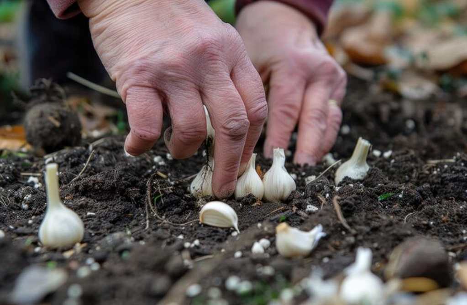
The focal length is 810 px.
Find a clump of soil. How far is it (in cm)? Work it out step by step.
Position in the image: (51, 119)
Opposite edges: (41, 79), (57, 149)
Size in pixels = √((57 - 41)² + (149 - 79)²) = 72 px
Actual size ≈ 5.8 cm
Distance from the camera = focal length × actual size / size in pixels = 810 × 5.8 / 72 = 65.2 cm
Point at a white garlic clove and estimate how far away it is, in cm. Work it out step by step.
Position in the image: (58, 217)
Opposite edges: (48, 164), (64, 247)
Size in pixels = √((64 - 48)² + (247 - 164)²) = 85 px
Actual size ≈ 4.9 cm
Distance from the camera = focal length × actual size / size in pixels = 810 × 4.9 / 85 = 46.7 cm
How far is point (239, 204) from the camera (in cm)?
53.9
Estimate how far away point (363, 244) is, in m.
0.47
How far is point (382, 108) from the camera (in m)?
0.80
